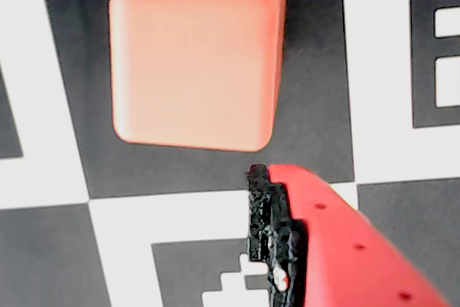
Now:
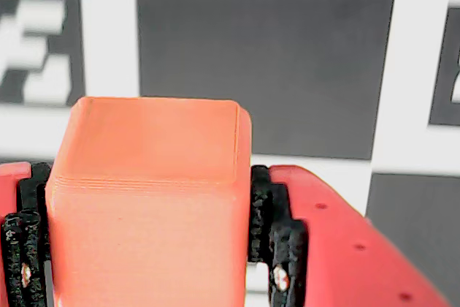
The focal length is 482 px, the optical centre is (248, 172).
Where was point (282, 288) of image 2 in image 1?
moved
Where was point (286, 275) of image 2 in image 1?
moved
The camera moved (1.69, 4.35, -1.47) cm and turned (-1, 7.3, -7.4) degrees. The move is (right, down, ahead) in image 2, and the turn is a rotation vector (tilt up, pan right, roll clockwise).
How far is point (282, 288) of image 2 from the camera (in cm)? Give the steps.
In image 1: it moved, so can't triangulate
Depth ≈ 9.8 cm
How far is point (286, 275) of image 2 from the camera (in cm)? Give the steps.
In image 1: it moved, so can't triangulate
Depth ≈ 9.7 cm
